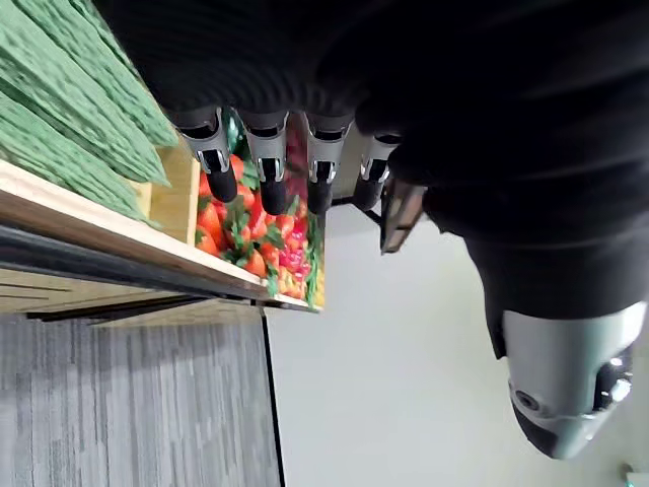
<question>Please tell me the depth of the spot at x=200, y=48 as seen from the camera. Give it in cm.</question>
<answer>Depth: 6.1 cm.</answer>
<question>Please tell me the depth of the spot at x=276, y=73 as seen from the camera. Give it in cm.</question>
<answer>Depth: 6.5 cm.</answer>
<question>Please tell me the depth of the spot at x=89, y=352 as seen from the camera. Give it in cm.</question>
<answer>Depth: 89.0 cm.</answer>
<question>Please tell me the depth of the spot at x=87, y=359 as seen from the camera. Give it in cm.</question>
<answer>Depth: 87.9 cm.</answer>
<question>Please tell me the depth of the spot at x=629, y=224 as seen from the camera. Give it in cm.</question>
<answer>Depth: 5.3 cm.</answer>
